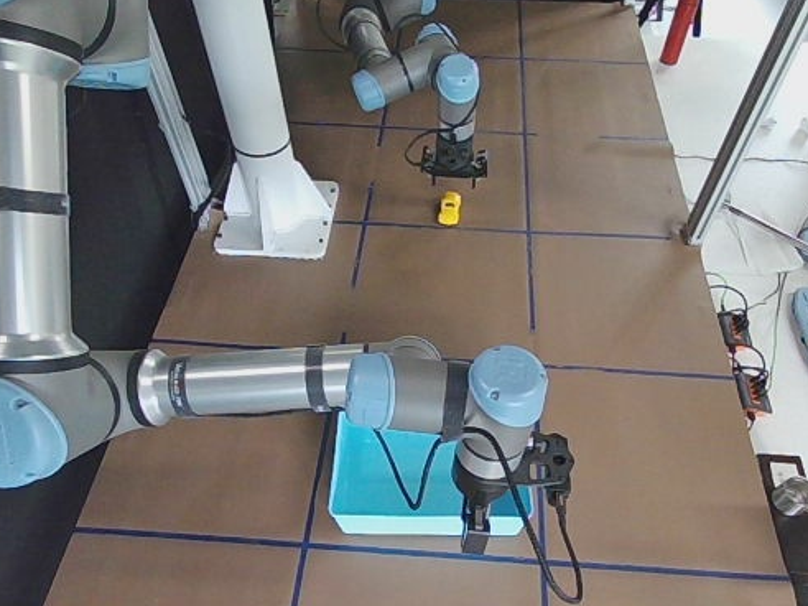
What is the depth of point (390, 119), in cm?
172.5
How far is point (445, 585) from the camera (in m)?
0.986
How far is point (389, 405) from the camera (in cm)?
58.4
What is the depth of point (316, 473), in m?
1.099
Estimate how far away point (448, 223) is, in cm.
147.3
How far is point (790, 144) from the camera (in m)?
1.853
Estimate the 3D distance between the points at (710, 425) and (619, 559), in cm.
33.7
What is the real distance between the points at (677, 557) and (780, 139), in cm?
149.5
